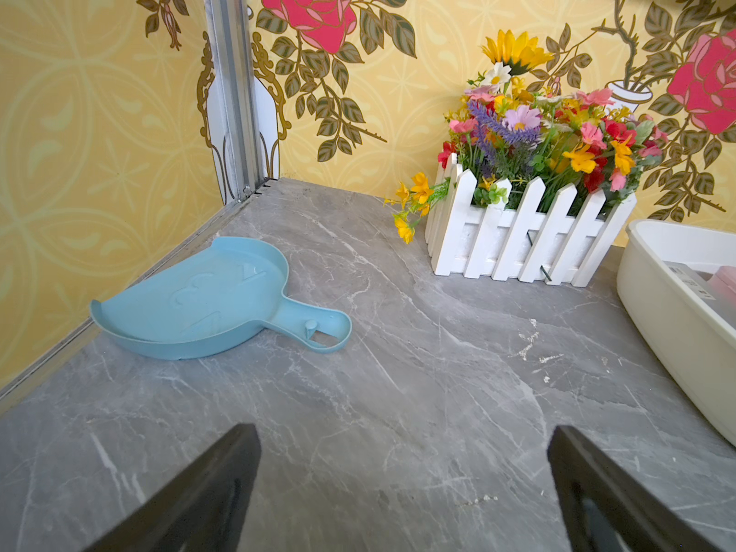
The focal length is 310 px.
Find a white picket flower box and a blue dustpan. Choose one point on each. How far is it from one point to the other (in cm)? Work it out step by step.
White picket flower box: at (477, 240), depth ≈ 34.0 cm
Blue dustpan: at (189, 313), depth ≈ 26.4 cm
Gap across the image ≈ 27.3 cm
Depth gap = 34.0 - 26.4 = 7.6 cm
Total distance = √(gap across the image² + depth gap²) = √(27.3² + 7.6²) = 28.3 cm
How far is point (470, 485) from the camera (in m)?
0.196
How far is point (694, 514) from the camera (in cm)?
20.3
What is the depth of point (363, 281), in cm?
33.6
